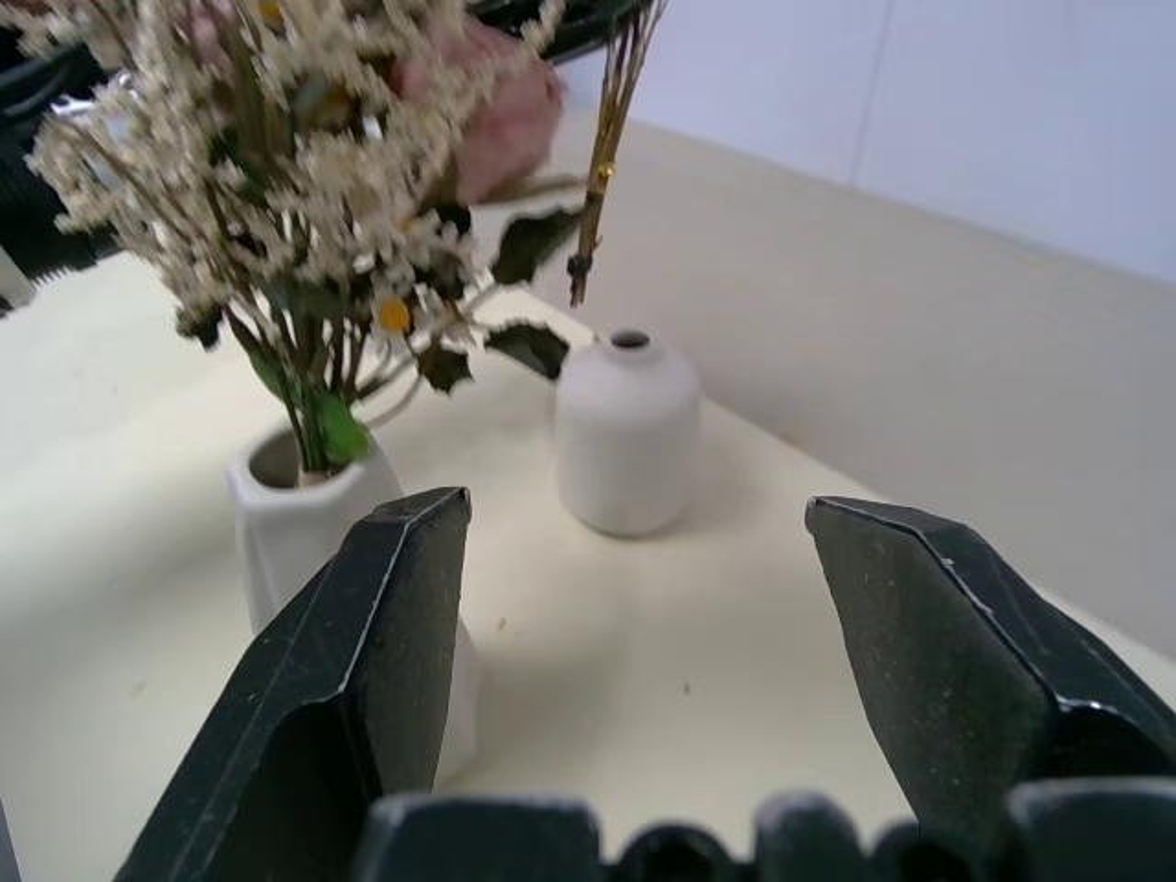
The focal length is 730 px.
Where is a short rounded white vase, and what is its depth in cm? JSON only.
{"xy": [627, 394], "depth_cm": 32.8}
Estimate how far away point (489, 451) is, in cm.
41.4
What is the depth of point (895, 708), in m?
0.08
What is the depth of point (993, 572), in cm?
7.0
